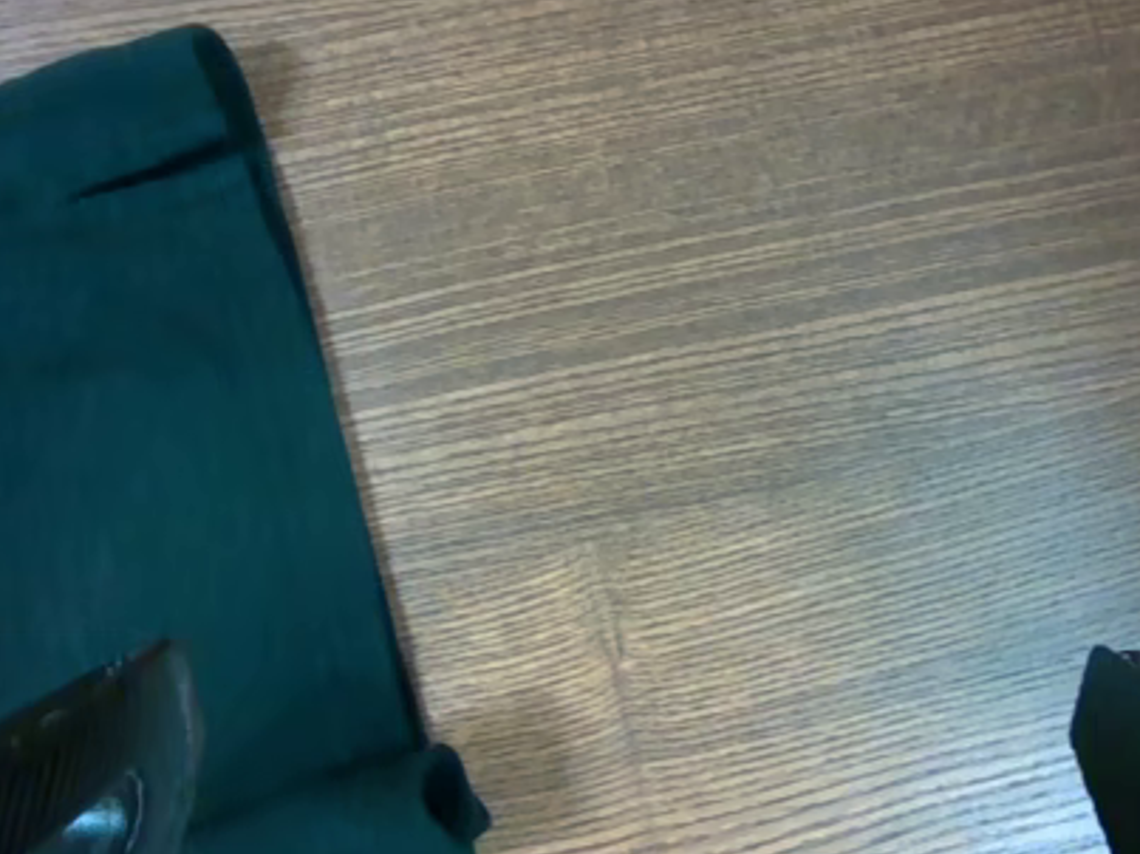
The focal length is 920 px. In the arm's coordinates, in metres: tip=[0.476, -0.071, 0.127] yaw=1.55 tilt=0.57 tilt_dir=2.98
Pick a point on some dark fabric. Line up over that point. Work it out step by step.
Dark fabric: at (60, 493)
Spot straight below the gripper: (613, 567)
Error right in the image ≈ -0.135 m
Error up in the image ≈ 0.017 m
Image right, in the arm's axes = (cos(yaw), sin(yaw)) = (cos(1.55), sin(1.55)) = (0.021, 1.000)
Image up, in the arm's axes = (-sin(yaw), cos(yaw)) = (-1.000, 0.021)
Move = error right × image right + error up × image up = -0.135 × (0.021, 1.000) + 0.017 × (-1.000, 0.021) = (-0.020, -0.135) m
Target = tip + move = (0.476, -0.071) + (-0.020, -0.135) = (0.456, -0.206) m
Distance to move = √((-0.020)² + (-0.135)²) = 0.136 m
Lined up already (within 0.02 m)? 0.136 ≥ 0.02, so no
